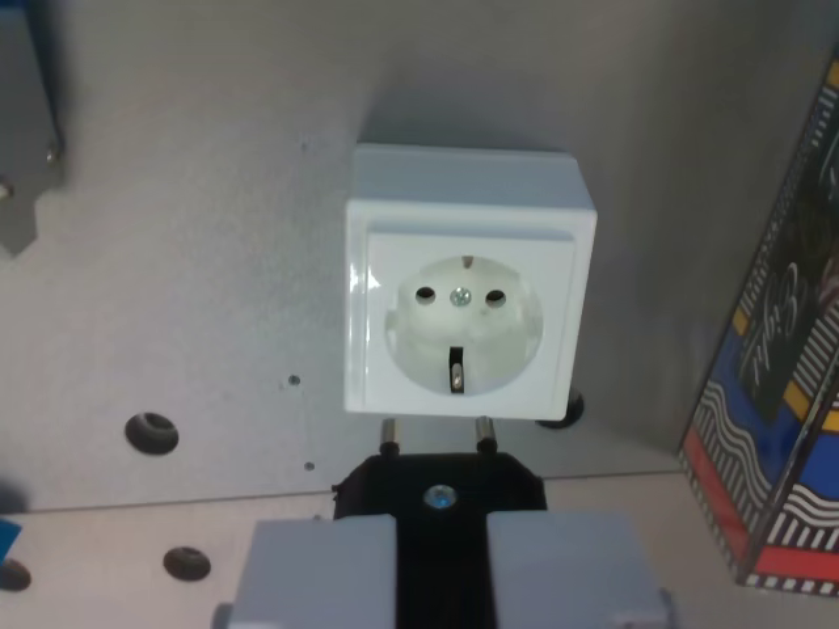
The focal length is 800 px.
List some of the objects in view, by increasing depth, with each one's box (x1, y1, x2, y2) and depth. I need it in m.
- white power socket: [345, 145, 596, 421], 0.209 m
- colorful patterned box: [679, 56, 839, 596], 0.222 m

